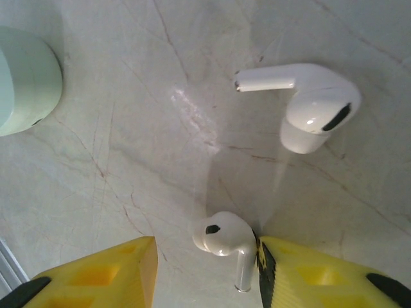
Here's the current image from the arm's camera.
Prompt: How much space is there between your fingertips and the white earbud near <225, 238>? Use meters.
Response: 0.012

